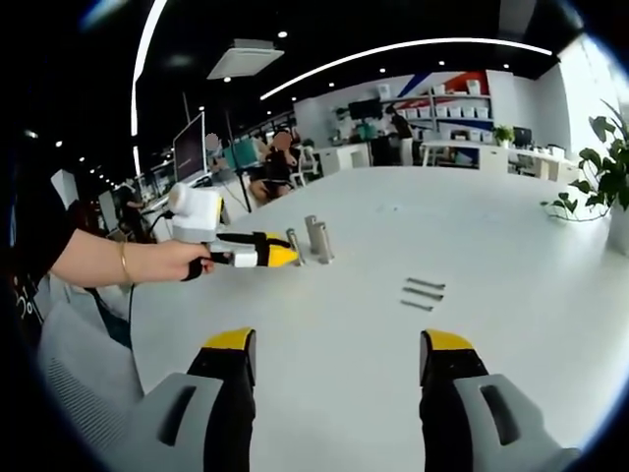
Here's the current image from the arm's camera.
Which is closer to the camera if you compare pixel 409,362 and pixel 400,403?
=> pixel 400,403
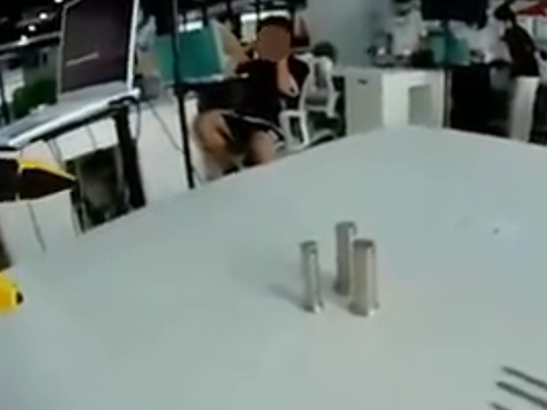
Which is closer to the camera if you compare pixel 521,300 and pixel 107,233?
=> pixel 521,300
